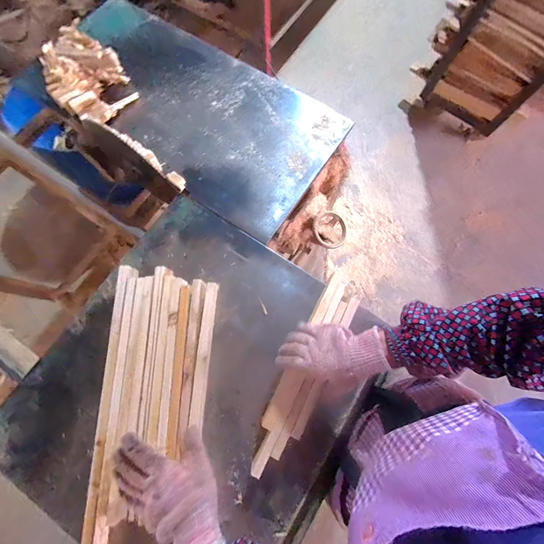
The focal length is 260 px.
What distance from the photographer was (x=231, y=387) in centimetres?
51.1

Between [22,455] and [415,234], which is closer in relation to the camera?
[22,455]

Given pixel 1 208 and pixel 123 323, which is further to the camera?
pixel 1 208

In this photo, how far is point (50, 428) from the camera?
0.479m

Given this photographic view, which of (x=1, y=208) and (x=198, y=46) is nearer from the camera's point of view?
(x=198, y=46)

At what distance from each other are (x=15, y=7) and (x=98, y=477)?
1991 mm

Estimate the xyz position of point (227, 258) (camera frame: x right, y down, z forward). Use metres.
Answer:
(-0.099, -0.030, 0.568)

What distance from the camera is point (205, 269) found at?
0.559m

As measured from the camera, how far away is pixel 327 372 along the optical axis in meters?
0.385

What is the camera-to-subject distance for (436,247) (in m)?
1.385

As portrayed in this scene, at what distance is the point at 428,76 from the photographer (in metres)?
1.382

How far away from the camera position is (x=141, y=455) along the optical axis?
0.345 metres

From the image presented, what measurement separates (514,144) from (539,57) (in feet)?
1.627

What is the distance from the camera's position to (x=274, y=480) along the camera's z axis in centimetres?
46.9

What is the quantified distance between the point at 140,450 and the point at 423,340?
1.338 ft

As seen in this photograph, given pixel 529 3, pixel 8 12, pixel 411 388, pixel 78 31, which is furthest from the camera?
pixel 8 12

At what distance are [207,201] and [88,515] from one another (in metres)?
0.594

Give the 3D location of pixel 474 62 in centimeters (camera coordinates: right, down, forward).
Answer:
(95.3, -98.7, 121.2)

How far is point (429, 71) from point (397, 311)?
50.37 inches

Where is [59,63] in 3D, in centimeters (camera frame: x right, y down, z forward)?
(-50.5, -49.4, 61.1)

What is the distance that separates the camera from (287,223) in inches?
25.45

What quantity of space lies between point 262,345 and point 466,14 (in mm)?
1613

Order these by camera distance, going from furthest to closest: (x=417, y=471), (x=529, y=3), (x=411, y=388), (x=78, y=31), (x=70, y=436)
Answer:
(x=529, y=3) > (x=78, y=31) > (x=70, y=436) > (x=411, y=388) > (x=417, y=471)
